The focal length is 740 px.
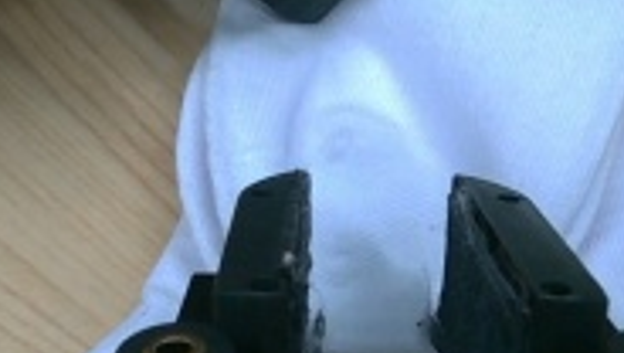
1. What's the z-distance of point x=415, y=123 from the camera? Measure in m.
0.126 m
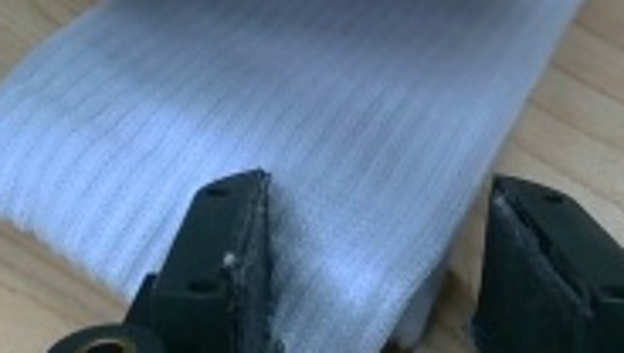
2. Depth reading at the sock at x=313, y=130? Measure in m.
0.110 m
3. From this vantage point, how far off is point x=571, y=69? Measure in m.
0.134 m
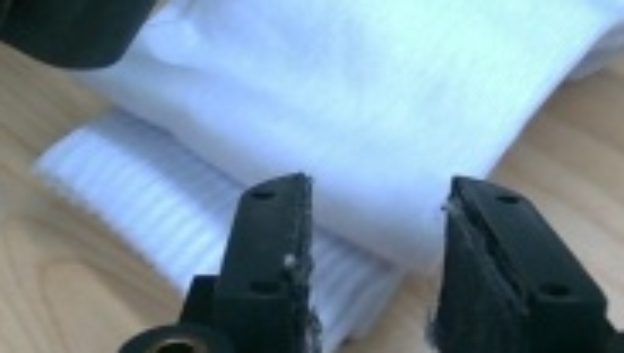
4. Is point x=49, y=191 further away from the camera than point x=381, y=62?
Yes
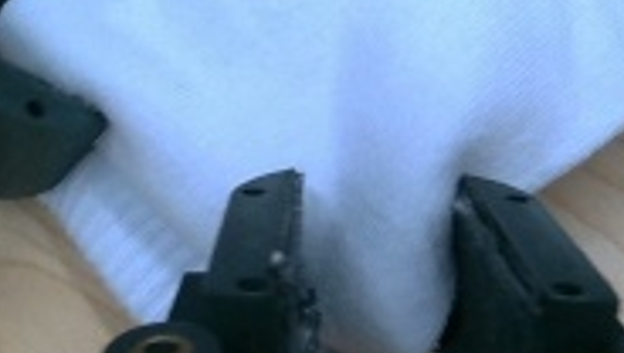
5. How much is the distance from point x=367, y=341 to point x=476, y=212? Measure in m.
0.021 m
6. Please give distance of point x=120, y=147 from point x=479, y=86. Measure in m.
0.049 m
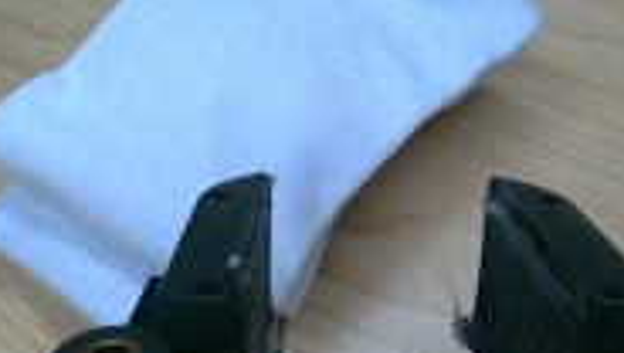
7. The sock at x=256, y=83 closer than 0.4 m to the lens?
Yes
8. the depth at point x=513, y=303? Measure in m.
0.092 m
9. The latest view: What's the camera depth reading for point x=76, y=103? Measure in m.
0.167 m
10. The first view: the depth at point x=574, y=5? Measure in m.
0.127 m
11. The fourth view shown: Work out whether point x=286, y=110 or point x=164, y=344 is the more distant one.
Point x=286, y=110
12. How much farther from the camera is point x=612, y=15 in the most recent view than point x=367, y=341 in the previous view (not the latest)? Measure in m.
0.129 m
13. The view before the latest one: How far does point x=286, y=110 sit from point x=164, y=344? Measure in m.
0.040 m
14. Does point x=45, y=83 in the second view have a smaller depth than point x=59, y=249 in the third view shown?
Yes
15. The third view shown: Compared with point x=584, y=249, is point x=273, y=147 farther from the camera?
No
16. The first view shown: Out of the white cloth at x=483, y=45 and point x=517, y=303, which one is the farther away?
The white cloth at x=483, y=45
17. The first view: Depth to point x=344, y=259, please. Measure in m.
0.113 m
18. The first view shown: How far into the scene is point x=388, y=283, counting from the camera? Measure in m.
0.110 m
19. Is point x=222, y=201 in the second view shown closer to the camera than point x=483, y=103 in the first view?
Yes
